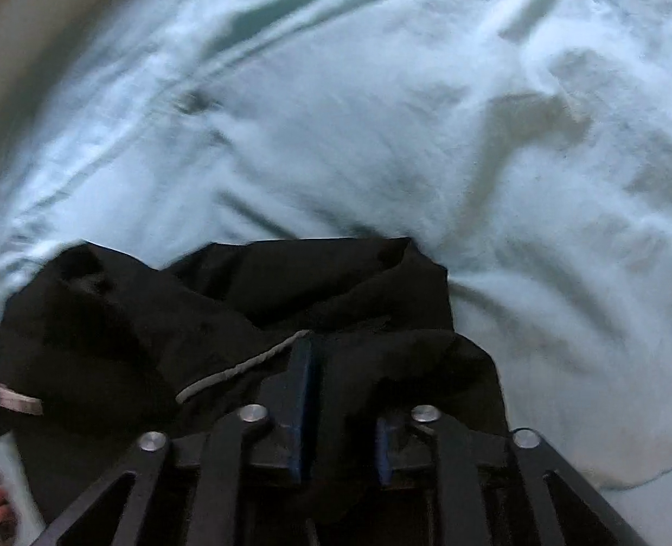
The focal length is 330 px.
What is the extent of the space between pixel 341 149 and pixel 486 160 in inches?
3.17

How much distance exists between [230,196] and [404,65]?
0.145 meters

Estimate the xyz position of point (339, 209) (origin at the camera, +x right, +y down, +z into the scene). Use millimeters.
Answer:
(2, -36, 187)

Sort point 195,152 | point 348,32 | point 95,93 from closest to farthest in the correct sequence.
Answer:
1. point 348,32
2. point 195,152
3. point 95,93

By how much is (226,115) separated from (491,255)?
20.0 cm

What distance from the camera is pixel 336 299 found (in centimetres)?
15.4

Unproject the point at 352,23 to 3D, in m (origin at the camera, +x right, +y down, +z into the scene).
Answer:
(0.011, -0.160, 0.168)

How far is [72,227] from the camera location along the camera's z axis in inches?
11.44

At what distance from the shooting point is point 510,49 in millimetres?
129

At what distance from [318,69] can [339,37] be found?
1.08 inches

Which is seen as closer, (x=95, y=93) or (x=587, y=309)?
(x=587, y=309)

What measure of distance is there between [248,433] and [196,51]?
307mm

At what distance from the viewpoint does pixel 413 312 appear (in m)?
0.147

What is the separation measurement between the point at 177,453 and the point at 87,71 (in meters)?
0.510

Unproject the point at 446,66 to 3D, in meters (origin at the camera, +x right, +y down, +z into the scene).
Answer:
(0.059, -0.109, 0.144)

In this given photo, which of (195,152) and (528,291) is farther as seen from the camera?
(195,152)

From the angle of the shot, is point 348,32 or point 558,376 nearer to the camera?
point 558,376

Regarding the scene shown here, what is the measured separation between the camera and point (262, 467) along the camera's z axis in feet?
0.206

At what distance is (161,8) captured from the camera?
0.257 meters

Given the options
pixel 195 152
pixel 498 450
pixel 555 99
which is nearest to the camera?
pixel 498 450

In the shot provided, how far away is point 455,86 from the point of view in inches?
5.58

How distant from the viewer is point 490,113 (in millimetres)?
136

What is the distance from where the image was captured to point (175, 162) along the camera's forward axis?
0.801 feet
